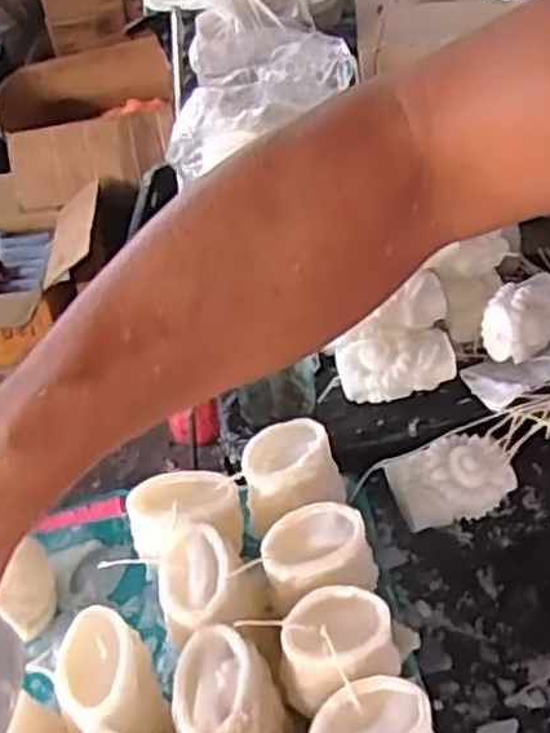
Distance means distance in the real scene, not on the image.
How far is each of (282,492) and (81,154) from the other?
4.314ft

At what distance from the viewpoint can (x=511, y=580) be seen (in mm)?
630

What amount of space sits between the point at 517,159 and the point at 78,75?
182.7 cm

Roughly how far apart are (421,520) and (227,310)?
0.394 metres

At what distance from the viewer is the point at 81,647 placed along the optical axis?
0.518 metres

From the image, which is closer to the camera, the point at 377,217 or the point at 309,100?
the point at 377,217

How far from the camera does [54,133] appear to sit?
5.611ft

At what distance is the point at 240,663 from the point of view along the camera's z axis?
1.655ft

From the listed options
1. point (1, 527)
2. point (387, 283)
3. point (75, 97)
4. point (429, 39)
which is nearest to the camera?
point (1, 527)

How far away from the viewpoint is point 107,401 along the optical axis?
0.329m

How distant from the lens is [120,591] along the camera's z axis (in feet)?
2.162

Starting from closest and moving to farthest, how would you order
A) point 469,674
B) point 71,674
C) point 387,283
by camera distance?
point 387,283
point 71,674
point 469,674

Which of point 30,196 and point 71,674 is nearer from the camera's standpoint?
point 71,674

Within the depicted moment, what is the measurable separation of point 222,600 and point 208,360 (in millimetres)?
253

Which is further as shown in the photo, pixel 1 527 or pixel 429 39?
pixel 429 39

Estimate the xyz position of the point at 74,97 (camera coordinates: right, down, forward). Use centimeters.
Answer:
(-48.3, -64.9, 198.5)

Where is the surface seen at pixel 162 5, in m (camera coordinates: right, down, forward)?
(-0.169, -0.541, 1.225)

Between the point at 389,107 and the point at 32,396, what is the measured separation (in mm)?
181

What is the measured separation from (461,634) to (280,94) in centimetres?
46.5

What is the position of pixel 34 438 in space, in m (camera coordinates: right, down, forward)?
(-0.091, 0.027, 0.317)

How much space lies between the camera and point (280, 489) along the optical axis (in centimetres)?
60.4

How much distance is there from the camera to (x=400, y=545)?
0.665 m

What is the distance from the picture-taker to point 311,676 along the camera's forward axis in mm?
518
